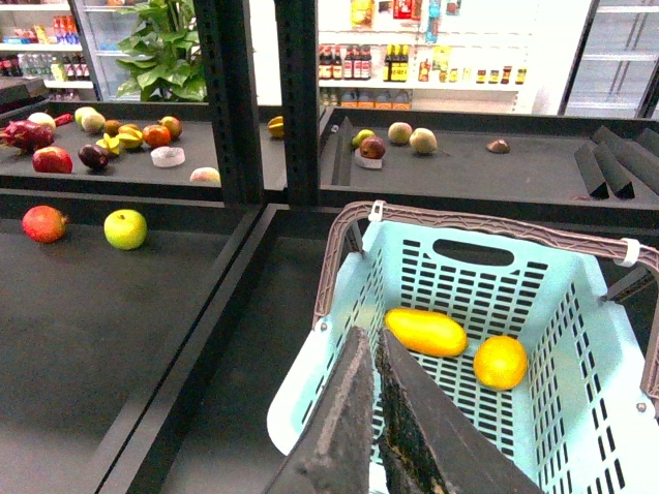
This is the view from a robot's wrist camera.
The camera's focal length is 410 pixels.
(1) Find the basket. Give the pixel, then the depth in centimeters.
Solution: 578,341, 44.5 cm
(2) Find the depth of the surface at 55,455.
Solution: 48.0 cm.
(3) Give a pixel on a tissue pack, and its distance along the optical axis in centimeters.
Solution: No tissue pack visible.
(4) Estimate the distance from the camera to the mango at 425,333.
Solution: 58.9 cm.
